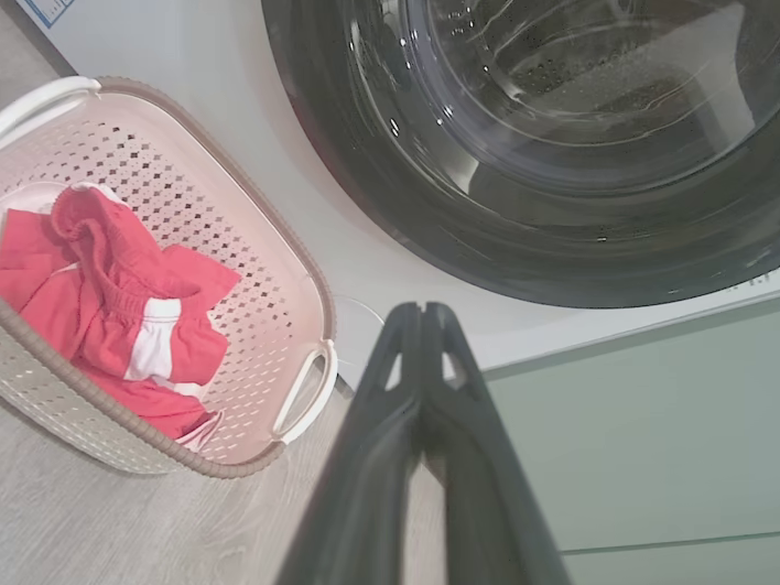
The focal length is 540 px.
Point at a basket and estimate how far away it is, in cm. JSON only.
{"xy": [88, 129], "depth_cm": 43.5}
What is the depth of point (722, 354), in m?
0.580
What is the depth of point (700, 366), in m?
0.597
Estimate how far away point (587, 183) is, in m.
0.494
